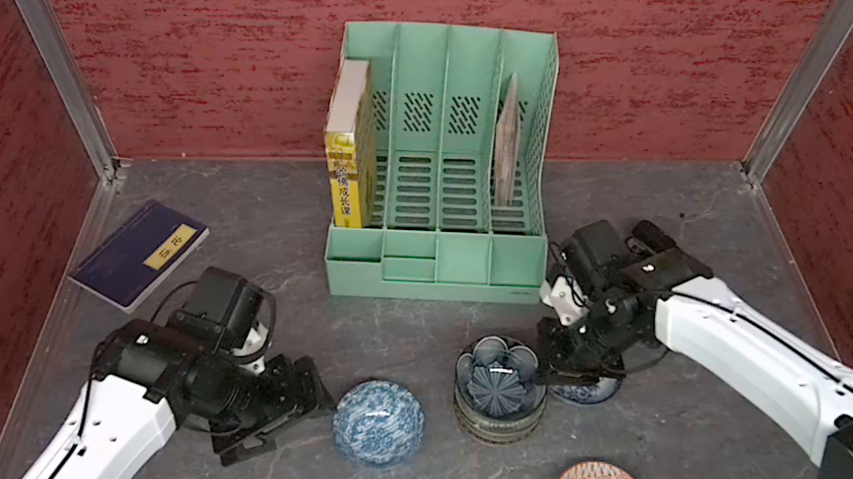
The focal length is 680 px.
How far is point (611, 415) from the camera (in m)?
0.936
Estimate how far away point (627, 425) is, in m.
0.925
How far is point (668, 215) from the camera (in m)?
1.160
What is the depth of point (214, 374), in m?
0.569
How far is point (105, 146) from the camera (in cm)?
122.6
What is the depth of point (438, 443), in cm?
90.6
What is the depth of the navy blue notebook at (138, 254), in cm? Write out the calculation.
Edges: (94, 298), (182, 210)
Actual size: about 19.6 cm
Apparent size = sqrt((182 - 94)^2 + (298 - 210)^2) = 124 px
Depth = focal length * actual size / apparent size = 680 * 19.6 / 124 = 107.5 cm
